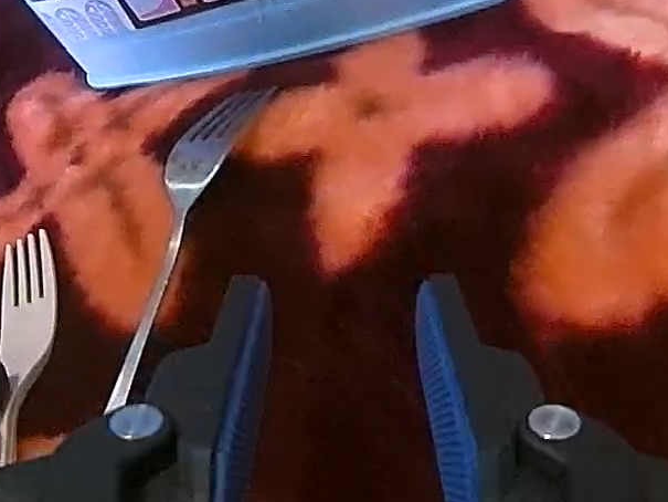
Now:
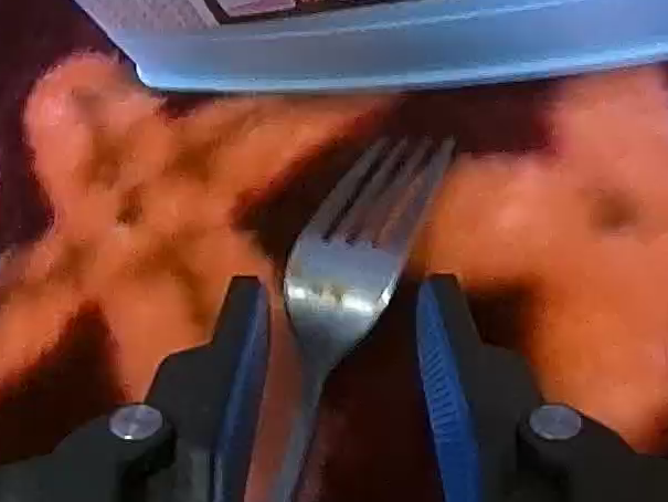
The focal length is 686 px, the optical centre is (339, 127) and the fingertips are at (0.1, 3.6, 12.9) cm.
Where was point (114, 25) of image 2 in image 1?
[70, 38]
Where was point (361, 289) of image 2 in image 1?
[208, 163]
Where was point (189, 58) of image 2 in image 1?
[119, 59]
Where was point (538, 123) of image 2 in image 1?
[331, 68]
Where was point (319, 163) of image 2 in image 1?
[197, 109]
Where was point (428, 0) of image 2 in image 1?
out of view
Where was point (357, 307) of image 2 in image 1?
[204, 173]
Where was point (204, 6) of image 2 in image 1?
[125, 15]
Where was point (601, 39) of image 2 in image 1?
[377, 14]
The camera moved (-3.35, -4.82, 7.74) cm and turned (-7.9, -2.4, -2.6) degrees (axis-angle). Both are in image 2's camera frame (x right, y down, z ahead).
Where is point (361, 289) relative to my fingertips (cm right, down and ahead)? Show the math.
Match in image 1: (208, 163)
Lens distortion: small
With the camera's turn undone = (208, 163) rotated by (7.9, 2.4, 2.6) degrees = (238, 63)
Shift in y = 63 − 289 = -226 px
Pixels from centre = 63 − 127 = -64 px
Depth = (focal length × move down − pixels from centre × move ahead) ÷ shift = (686 × (-4.82) − (-64) × 7.74) ÷ (-226) = (-3306.52 − (-495.36)) ÷ (-226) = -2811.16 ÷ (-226) = 12.4 cm
Right of the camera = (x − centre x) × depth ÷ focal length = (361 − 339) × 12.4 ÷ 686 = 0.4 cm
Down from the camera = (y − centre y) × depth ÷ focal length = (289 − 127) × 12.4 ÷ 686 = 2.9 cm
Offset = (right, down, depth) − fingertips = (0.4, 2.9, 12.4) − (0.1, 3.6, 12.9) = (0.3, -0.7, -0.5) cm
If I closed now, would that point be between the fingertips? yes
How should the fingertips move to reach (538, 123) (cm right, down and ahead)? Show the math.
Match in image 1: (331, 68)
Lens distortion: small
With the camera's turn undone = (331, 68) rotated by (7.9, 2.4, 2.6) degrees = (365, -29)
Shift in x = 365 − 538 = -173 px
Pixels from centre = 365 − 339 = 26 px
Depth = (focal length × move right − pixels from centre × move ahead) ÷ shift = (686 × (-3.35) − 26 × 7.74) ÷ (-173) = (-2298.1 − 201.24) ÷ (-173) = -2499.34 ÷ (-173) = 14.4 cm
Right of the camera = (x − centre x) × depth ÷ focal length = (538 − 339) × 14.4 ÷ 686 = 4.2 cm
Down from the camera = (y − centre y) × depth ÷ focal length = (123 − 127) × 14.4 ÷ 686 = -0.1 cm
Offset = (right, down, depth) − fingertips = (4.2, -0.1, 14.4) − (0.1, 3.6, 12.9) = (4.1, -3.7, 1.5) cm
If I closed now, would that point be between the fingertips? no
